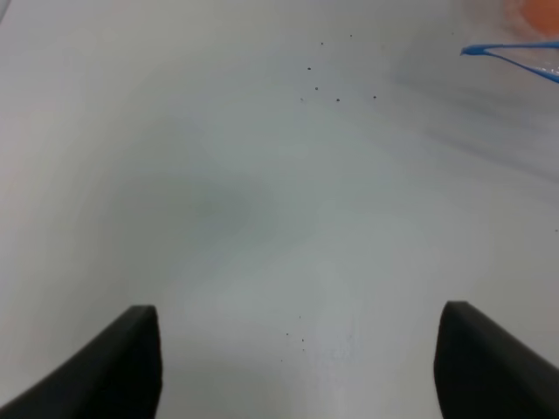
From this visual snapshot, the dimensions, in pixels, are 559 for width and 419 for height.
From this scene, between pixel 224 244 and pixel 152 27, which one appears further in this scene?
pixel 152 27

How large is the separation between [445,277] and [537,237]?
7.1 cm

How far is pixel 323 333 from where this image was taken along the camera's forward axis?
331mm

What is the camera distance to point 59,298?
1.139 ft

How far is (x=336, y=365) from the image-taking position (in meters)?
0.321

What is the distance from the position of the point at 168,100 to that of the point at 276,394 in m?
0.246

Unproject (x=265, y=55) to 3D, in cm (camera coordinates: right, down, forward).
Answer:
(-1.1, -12.9, 45.5)

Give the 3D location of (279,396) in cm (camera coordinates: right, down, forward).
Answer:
(0.0, 11.1, 31.3)

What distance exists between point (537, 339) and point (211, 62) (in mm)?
321

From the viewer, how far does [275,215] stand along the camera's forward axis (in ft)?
1.232

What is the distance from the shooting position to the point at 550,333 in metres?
0.328

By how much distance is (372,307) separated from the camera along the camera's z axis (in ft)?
1.112

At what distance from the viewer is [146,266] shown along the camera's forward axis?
358 mm

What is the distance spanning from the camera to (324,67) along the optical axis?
446 millimetres

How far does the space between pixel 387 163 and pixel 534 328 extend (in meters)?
0.147

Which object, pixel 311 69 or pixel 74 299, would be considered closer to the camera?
pixel 74 299

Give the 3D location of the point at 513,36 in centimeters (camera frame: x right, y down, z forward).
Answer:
(19.7, -14.3, 45.2)

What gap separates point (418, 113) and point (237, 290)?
0.201 metres

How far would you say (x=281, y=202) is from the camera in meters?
0.381

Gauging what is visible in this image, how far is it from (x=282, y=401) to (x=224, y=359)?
0.043 metres
